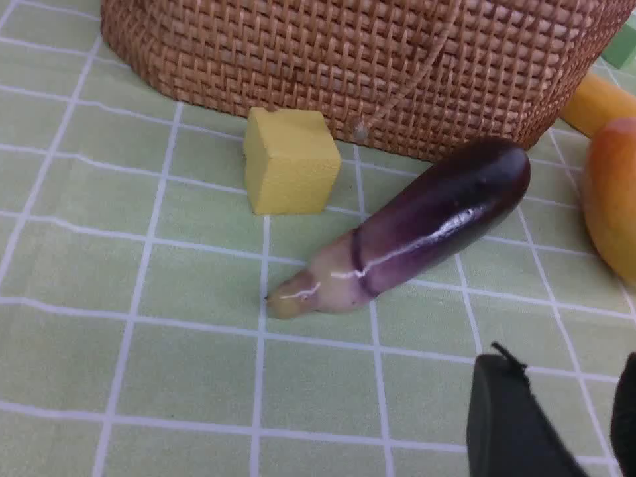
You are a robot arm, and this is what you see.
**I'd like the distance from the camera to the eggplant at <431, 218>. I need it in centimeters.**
25.1 cm

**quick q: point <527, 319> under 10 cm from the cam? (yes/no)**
no

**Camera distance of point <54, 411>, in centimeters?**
19.0 cm

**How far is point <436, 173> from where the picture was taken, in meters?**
0.271 m

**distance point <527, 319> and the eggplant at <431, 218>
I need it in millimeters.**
79 mm

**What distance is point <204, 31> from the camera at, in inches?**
11.0 in

